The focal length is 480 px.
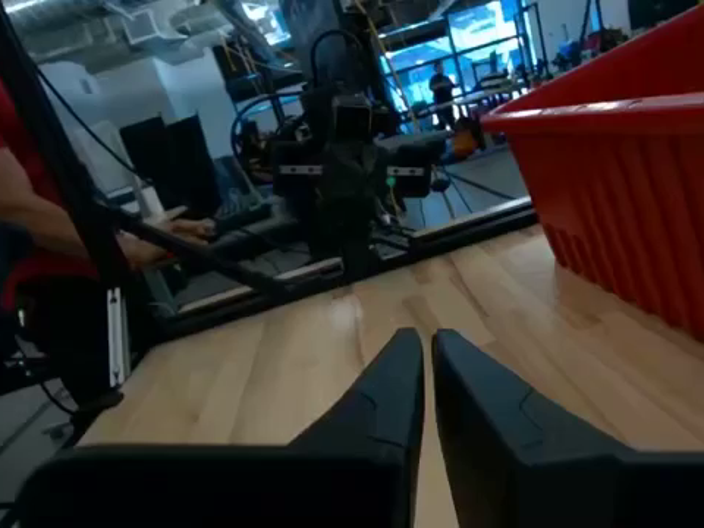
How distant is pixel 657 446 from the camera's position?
0.946ft

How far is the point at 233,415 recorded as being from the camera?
0.500 meters

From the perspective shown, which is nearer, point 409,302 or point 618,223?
point 618,223

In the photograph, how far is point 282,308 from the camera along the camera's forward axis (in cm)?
76.8

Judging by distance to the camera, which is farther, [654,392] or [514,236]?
[514,236]

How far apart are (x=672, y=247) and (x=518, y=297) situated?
0.726ft

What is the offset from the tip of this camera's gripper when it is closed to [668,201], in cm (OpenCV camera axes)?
(19.7, -6.2, 20.1)

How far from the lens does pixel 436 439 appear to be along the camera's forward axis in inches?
14.31

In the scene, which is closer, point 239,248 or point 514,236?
point 514,236

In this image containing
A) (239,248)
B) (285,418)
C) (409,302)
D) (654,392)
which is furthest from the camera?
(239,248)

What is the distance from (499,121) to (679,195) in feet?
0.761

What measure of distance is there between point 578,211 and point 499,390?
43.5cm

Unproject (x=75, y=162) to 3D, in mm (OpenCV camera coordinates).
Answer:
(-390, -144, 697)

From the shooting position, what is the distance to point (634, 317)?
42.7 cm

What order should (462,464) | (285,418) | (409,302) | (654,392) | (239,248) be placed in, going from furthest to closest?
(239,248) > (409,302) > (285,418) > (654,392) > (462,464)

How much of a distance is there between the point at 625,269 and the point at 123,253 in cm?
67.8

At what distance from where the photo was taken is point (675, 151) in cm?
27.6

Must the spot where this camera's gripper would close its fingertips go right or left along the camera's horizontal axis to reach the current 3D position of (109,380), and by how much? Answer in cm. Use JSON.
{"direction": "left", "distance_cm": 36.8}

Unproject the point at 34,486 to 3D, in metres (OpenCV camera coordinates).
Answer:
(-0.024, 0.017, 0.037)

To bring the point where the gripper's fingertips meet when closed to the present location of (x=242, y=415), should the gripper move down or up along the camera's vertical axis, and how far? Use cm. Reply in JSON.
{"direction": "down", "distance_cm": 13.6}

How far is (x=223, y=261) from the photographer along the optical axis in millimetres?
764

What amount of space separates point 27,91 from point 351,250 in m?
0.492

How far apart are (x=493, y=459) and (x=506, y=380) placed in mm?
14

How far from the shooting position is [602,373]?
371 millimetres

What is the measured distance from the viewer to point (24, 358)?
0.819 meters

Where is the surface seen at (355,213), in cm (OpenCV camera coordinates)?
(0.7, -7.9, 74.8)

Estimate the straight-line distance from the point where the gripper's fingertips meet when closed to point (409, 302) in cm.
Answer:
52.7
